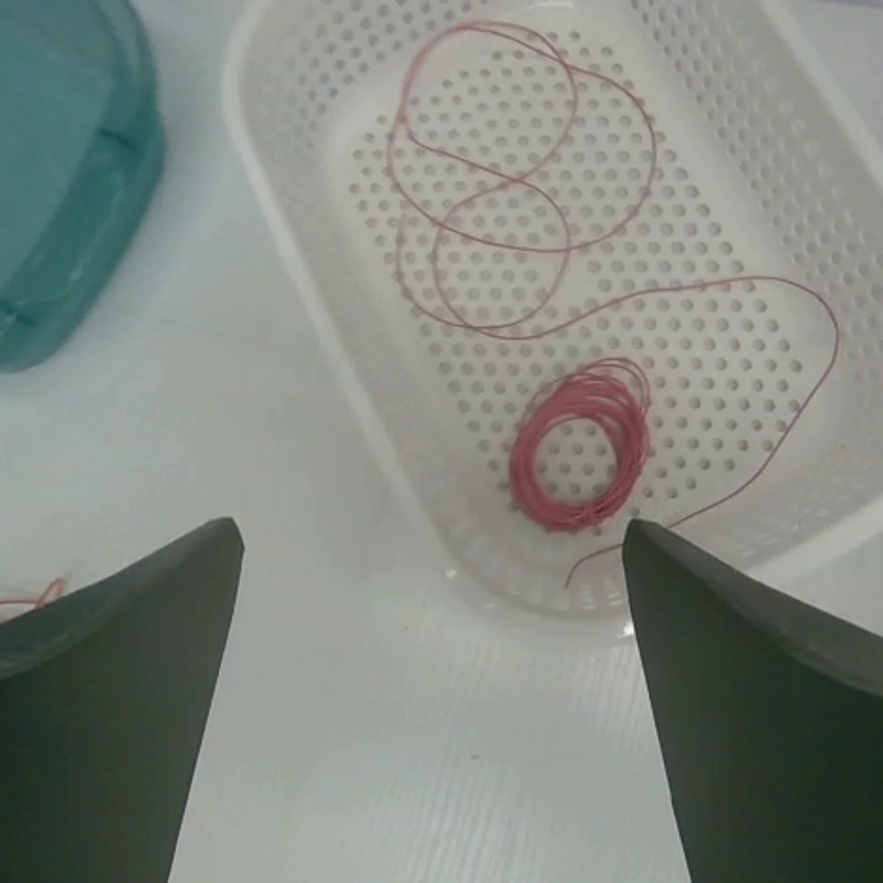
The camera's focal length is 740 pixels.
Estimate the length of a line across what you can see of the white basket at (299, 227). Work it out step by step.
True span: about 24.3 cm
Edge pixels: (342, 378), (865, 130)
Apparent span = sqrt((865 - 342)^2 + (378 - 130)^2) = 579 px
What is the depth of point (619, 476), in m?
0.372
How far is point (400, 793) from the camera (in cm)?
38.0
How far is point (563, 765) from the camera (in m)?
0.369
